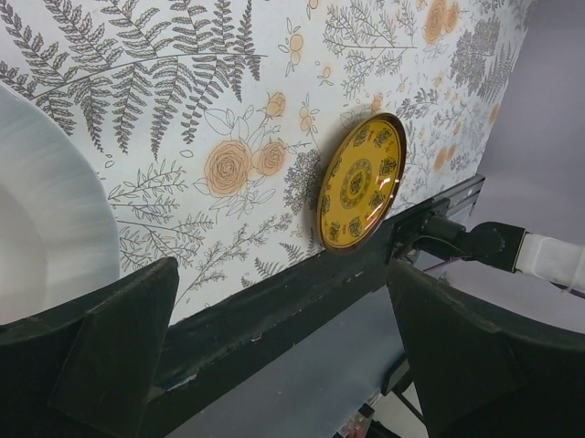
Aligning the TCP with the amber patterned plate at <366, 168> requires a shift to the right.
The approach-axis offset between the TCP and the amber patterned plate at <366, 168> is 20 cm.
